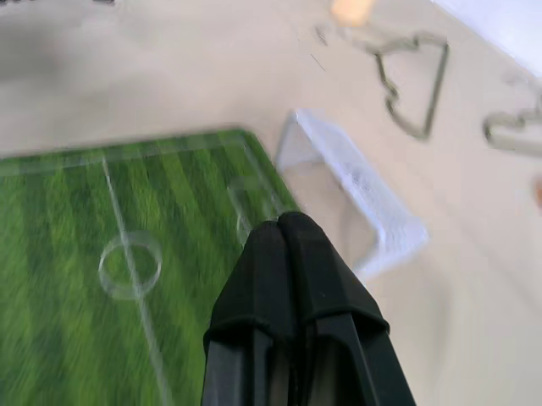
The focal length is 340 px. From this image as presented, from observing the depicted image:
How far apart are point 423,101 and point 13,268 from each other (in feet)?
1.385

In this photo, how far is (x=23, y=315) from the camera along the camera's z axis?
171mm

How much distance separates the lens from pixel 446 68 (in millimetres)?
466

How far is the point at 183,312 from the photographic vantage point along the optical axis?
0.189m

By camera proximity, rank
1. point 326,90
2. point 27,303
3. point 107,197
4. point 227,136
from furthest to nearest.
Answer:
point 326,90
point 227,136
point 107,197
point 27,303

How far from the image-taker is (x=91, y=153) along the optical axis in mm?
248

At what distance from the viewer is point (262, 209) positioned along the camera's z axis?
0.810 feet

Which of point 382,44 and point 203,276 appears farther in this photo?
point 382,44

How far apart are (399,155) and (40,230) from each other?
0.978 feet

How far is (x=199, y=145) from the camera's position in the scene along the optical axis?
10.89 inches

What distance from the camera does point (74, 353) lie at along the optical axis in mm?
165

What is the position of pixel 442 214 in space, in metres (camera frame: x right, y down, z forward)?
(0.147, 0.010, 0.278)

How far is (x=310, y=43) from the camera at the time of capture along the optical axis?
43.4 cm

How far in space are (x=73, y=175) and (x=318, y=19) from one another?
1.356 feet

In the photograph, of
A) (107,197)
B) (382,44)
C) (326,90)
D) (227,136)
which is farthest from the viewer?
(382,44)

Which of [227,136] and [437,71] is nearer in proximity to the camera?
[227,136]

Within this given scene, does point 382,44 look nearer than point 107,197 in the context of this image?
No

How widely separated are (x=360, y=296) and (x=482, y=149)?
37.5cm

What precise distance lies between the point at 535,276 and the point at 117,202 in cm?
31.8

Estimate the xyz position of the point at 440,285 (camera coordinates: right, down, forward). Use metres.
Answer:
(0.122, 0.058, 0.232)

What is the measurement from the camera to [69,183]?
227 millimetres

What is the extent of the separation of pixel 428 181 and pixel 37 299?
12.12 inches

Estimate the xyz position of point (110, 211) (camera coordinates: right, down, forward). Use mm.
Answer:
(-103, 6, 219)
